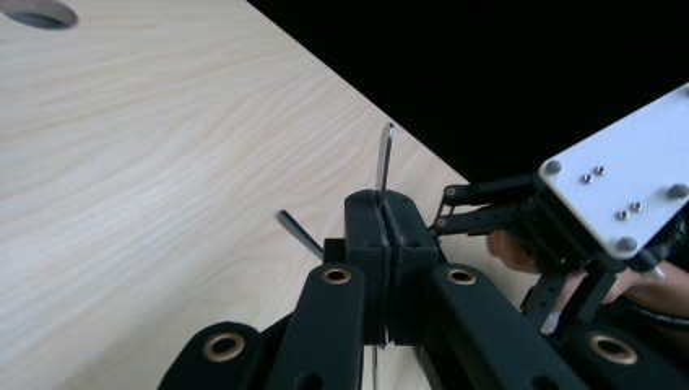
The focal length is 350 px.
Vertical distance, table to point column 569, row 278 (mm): 103
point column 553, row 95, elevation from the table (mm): 110
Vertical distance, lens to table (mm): 205
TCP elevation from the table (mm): 133
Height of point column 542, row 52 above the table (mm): 142
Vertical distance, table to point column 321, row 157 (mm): 0
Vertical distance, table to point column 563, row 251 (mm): 115
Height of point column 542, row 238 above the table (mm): 111
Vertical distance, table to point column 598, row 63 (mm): 172
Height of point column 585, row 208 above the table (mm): 149
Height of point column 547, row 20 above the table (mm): 174
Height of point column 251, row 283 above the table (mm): 0
